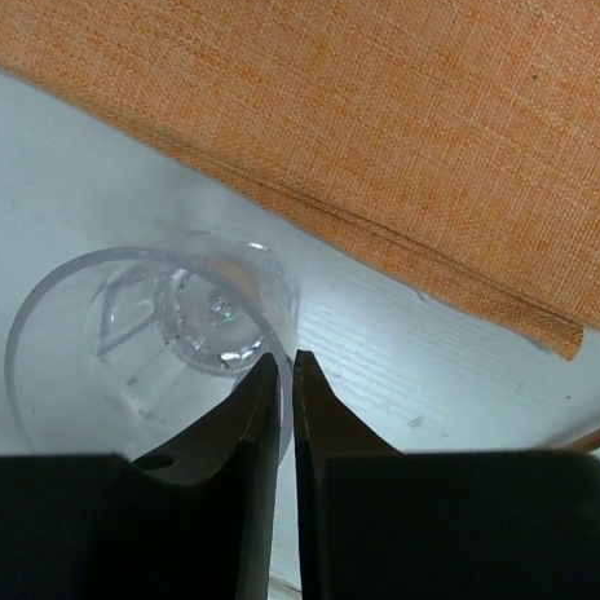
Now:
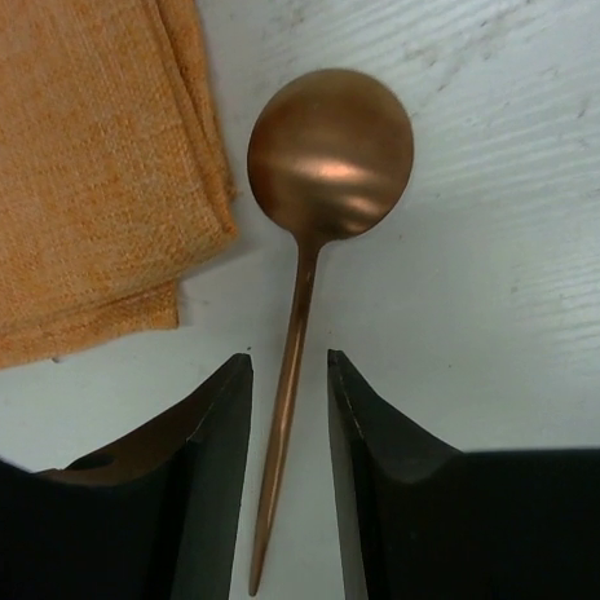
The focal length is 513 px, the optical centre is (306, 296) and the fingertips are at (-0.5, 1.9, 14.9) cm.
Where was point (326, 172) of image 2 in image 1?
out of view
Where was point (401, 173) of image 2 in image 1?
out of view
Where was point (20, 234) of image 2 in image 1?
[542, 216]
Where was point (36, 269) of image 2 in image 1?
[533, 252]
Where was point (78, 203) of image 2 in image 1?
out of view
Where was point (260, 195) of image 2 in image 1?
out of view
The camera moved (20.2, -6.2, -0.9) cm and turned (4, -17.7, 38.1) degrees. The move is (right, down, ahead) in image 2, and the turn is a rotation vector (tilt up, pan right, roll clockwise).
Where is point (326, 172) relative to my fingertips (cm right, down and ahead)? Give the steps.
In image 1: out of view, so can't triangulate
Depth by eye: about 14.5 cm
Right of the camera = (x - centre x) * depth / focal length = (326 - 306) * 14.5 / 513 = 0.6 cm
Down from the camera = (y - centre y) * depth / focal length = (172 - 296) * 14.5 / 513 = -3.5 cm
Offset = (right, down, depth) - fingertips = (0.6, -3.5, 14.5) - (-0.5, 1.9, 14.9) = (1.1, -5.4, -0.4) cm
Would the fingertips close on that exact spot? no
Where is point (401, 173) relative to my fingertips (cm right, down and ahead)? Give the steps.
In image 1: out of view, so can't triangulate
Depth by eye: about 14.9 cm
Right of the camera = (x - centre x) * depth / focal length = (401 - 306) * 14.9 / 513 = 2.8 cm
Down from the camera = (y - centre y) * depth / focal length = (173 - 296) * 14.9 / 513 = -3.6 cm
Offset = (right, down, depth) - fingertips = (2.8, -3.6, 14.9) - (-0.5, 1.9, 14.9) = (3.3, -5.5, 0.0) cm
Would the fingertips close on that exact spot? no
